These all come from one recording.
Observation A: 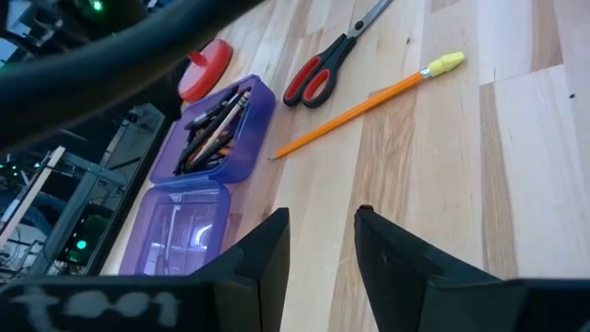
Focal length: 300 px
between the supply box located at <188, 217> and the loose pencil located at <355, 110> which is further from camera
the supply box
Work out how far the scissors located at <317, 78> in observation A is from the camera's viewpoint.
roughly 32.9 cm
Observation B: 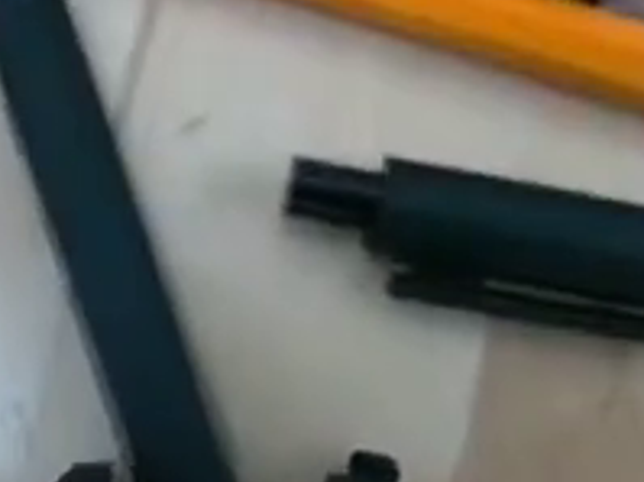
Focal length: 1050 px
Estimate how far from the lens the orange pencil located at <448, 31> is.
roughly 10.7 cm
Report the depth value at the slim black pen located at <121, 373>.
roughly 9.7 cm
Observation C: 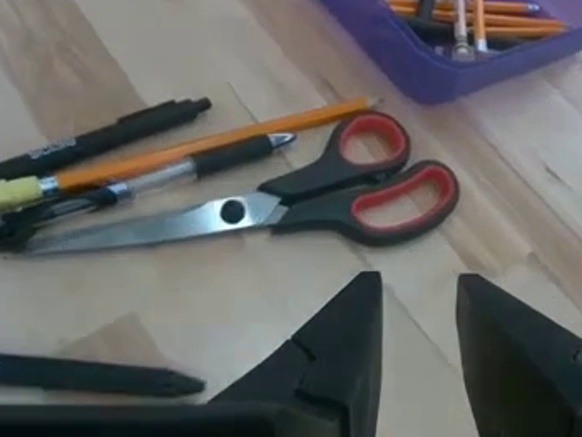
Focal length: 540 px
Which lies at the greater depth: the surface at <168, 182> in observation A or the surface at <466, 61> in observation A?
the surface at <168, 182> in observation A
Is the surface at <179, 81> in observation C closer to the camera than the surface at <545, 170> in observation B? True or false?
false
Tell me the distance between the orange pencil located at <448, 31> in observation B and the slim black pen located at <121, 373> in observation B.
roughly 4.6 cm
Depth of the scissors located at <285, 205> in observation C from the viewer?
roughly 25.0 cm
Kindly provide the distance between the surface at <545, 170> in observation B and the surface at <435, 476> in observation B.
roughly 3.2 cm
